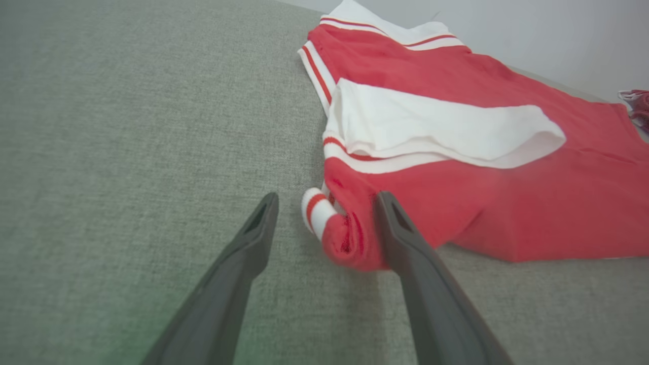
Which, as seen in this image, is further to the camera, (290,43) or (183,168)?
(290,43)

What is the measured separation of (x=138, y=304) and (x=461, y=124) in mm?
184

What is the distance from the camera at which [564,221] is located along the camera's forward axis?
0.465ft

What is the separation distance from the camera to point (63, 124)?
11.3 centimetres

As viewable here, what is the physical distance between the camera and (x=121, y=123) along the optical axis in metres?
0.120

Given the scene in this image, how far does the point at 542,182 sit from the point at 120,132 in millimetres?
240

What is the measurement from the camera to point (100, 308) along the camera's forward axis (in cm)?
8.3

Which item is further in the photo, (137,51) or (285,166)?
(137,51)

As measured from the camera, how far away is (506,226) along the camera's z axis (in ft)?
0.410

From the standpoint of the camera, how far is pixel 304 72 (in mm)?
183

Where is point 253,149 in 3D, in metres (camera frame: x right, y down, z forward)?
(-0.038, -0.023, 0.131)

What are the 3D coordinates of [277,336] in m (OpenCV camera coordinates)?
(-0.018, 0.054, 0.092)

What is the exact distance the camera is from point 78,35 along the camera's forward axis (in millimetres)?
155

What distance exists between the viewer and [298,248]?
11.0 centimetres

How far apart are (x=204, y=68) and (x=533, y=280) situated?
234mm

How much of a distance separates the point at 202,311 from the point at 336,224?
0.049m

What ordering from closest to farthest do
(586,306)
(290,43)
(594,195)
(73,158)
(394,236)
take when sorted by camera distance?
(394,236) → (73,158) → (586,306) → (594,195) → (290,43)

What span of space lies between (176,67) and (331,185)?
130 mm

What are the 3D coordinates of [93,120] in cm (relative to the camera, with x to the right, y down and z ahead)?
(-11.5, -3.6, 11.7)

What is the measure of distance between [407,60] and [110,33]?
8.94 inches

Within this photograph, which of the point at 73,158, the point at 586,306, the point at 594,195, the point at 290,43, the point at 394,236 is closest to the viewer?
the point at 394,236

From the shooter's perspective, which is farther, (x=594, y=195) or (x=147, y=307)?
(x=594, y=195)

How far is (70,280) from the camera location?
8.4cm
